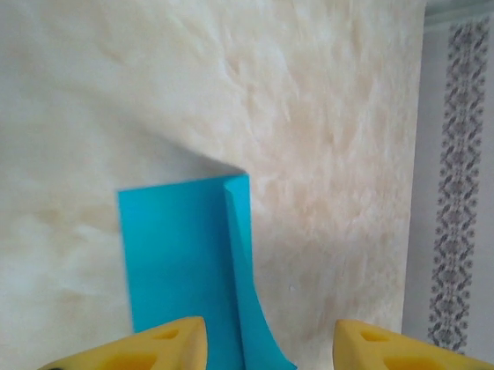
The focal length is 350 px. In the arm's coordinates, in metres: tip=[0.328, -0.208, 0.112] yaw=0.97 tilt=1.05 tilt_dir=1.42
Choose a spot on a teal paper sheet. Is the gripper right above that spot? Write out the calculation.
Teal paper sheet: pixel (186, 230)
Where the gripper would land: (73, 280)
Gap right in the image ≈ 0.064 m
Gap up in the image ≈ 0.015 m
Image right, in the arm's axes = (cos(yaw), sin(yaw)) = (cos(0.97), sin(0.97)) = (0.565, 0.825)
Image up, in the arm's axes = (-sin(yaw), cos(yaw)) = (-0.825, 0.565)
Move = gap right × image right + gap up × image up = 0.064 × (0.565, 0.825) + 0.015 × (-0.825, 0.565) = (0.024, 0.061) m
Goal = tip + move = (0.328, -0.208) + (0.024, 0.061) = (0.352, -0.147) m
Length of the move = √(0.024² + 0.061²) = 0.066 m
Lined up (within 0.02 m)? 0.066 ≥ 0.02, so no
